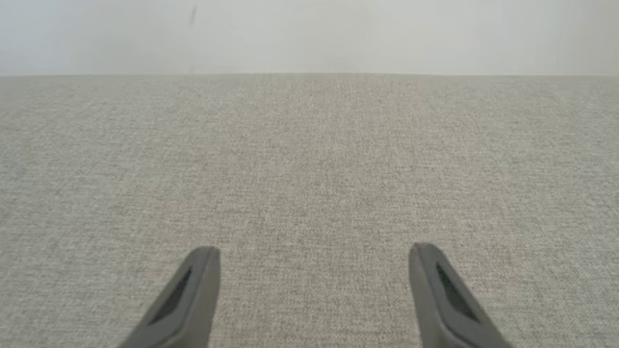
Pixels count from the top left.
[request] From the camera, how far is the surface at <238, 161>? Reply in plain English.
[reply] Its depth is about 8.8 inches.
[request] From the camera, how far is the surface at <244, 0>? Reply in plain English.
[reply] Its depth is about 19.9 inches.
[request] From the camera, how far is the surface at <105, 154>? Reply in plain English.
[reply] Its depth is about 9.2 inches.
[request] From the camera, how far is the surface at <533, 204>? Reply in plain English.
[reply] Its depth is about 7.6 inches.
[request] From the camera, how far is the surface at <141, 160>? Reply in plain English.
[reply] Its depth is about 9.0 inches.
